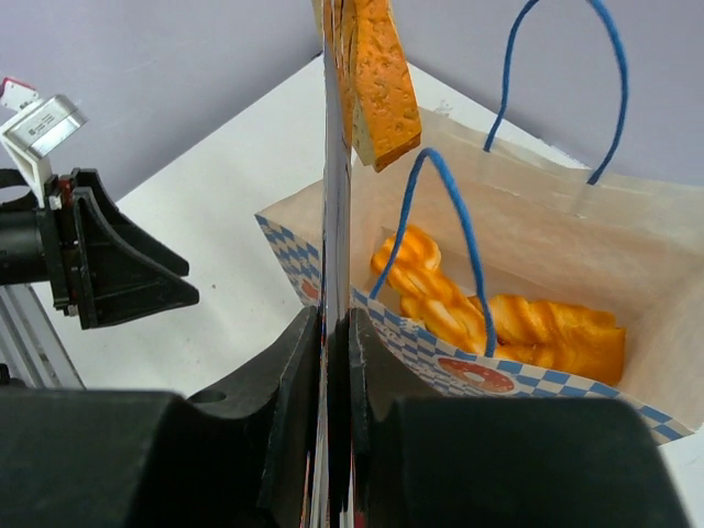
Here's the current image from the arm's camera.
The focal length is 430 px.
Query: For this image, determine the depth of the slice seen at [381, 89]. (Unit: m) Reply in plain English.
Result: In camera coordinates, the slice seen at [381, 89] has a depth of 0.149 m.
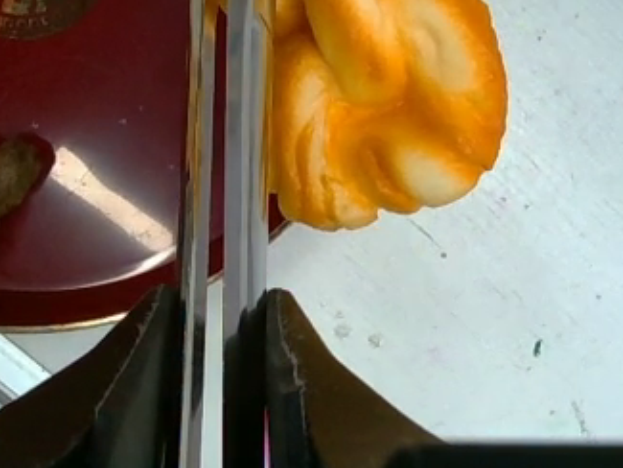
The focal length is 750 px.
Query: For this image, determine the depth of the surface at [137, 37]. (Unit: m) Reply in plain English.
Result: In camera coordinates, the surface at [137, 37] has a depth of 0.300 m.
